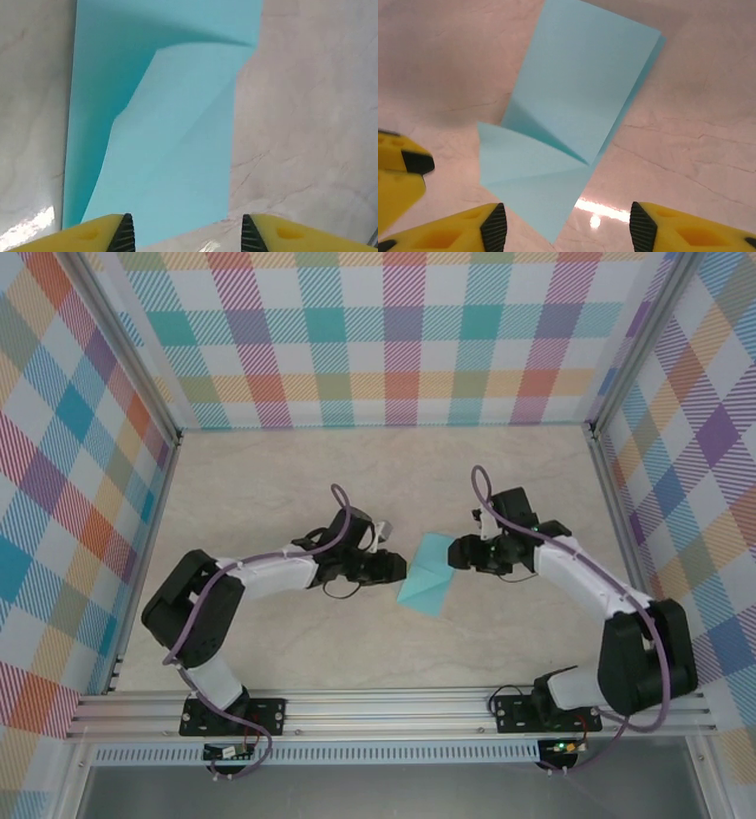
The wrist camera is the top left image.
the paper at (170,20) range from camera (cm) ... 16.9
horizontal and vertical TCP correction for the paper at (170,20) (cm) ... 0.6 left, 2.6 up
